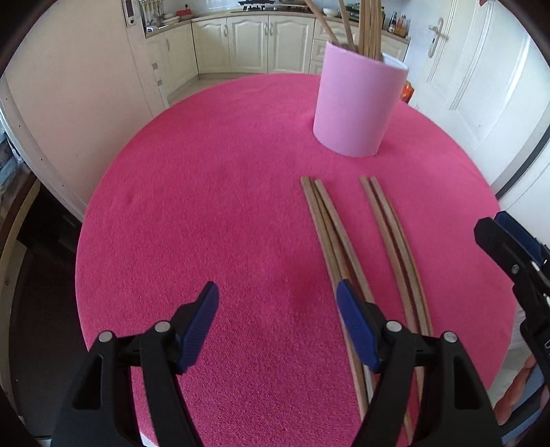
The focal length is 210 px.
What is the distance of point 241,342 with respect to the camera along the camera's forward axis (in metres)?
0.12

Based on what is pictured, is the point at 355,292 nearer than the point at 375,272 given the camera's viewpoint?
Yes

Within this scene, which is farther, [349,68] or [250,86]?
[250,86]

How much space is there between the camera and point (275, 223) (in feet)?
0.54

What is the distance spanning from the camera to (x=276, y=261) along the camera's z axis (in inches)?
5.90

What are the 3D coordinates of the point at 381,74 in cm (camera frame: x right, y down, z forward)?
(8.4, -12.5, 12.0)

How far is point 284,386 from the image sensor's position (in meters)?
0.11

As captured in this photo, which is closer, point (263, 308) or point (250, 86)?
point (263, 308)

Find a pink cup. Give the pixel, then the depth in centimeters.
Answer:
(357, 106), 15.6 centimeters

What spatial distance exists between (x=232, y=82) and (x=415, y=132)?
31.3 centimetres

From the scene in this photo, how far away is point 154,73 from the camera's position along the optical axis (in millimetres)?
292

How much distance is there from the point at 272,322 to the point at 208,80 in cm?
249.2

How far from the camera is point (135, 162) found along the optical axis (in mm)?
198

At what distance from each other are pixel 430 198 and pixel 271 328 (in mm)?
207

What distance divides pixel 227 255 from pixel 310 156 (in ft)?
0.42

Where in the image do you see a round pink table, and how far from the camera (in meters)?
(206, 213), 0.167 meters

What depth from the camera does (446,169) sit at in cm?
21.5

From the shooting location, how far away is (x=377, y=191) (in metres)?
0.18

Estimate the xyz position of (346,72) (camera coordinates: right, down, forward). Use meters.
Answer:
(0.058, -0.132, 0.134)
